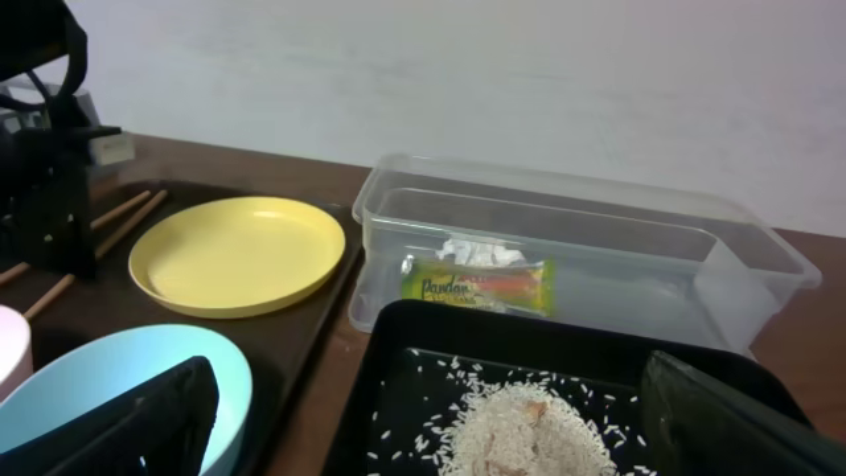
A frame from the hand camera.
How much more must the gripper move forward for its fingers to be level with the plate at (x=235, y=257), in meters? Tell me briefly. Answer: Estimated 0.283 m.
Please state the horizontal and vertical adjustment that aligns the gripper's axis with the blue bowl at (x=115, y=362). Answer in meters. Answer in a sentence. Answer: In the gripper's own frame, pointing the fingers straight at the blue bowl at (x=115, y=362) calls for a shift of 0.179 m left and 0.100 m down.
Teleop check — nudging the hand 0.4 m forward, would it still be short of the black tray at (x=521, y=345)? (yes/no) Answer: no
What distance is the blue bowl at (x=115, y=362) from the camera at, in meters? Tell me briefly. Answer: Close to 0.250 m.
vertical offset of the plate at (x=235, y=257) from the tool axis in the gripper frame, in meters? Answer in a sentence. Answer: The gripper's vertical error to the plate at (x=235, y=257), expressed in its own frame, is 0.113 m down.
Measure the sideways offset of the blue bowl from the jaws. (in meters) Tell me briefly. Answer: Close to 0.179 m left.
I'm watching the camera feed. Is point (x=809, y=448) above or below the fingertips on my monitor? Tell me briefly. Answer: Point (x=809, y=448) appears below the fingertips in the camera image.
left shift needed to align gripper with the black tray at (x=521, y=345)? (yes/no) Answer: no
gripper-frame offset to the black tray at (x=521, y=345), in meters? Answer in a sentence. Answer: You'd move 0.072 m right, 0.127 m down and 0.175 m forward.
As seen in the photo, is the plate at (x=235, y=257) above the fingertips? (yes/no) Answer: Yes.
